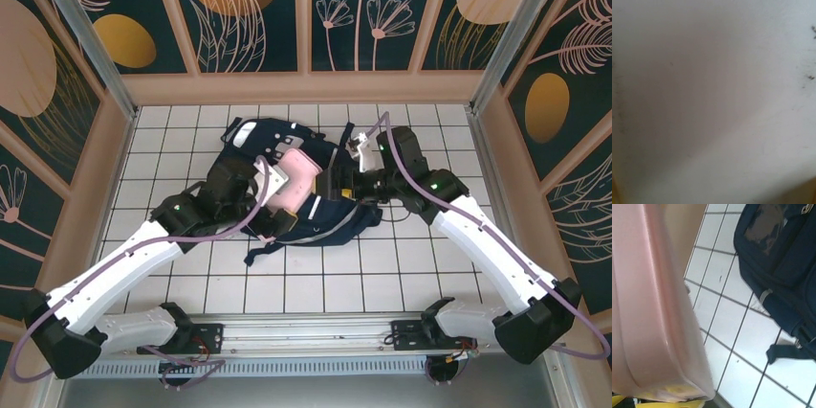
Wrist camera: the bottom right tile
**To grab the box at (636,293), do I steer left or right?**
left

